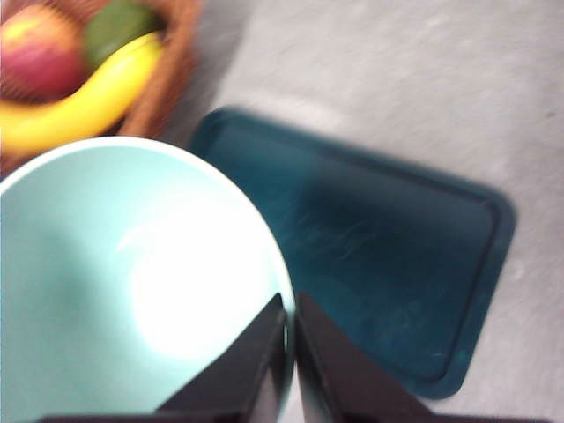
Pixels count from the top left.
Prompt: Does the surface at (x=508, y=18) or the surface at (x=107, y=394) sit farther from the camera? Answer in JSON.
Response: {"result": "surface at (x=508, y=18)"}

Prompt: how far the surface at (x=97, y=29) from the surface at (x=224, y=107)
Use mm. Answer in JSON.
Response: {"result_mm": 118}

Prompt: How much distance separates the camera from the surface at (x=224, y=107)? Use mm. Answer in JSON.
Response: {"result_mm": 360}

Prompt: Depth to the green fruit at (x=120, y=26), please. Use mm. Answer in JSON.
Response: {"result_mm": 321}

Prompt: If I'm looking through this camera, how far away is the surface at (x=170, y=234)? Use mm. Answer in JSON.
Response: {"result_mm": 175}

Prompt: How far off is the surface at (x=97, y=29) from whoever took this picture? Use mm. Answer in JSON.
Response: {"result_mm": 328}

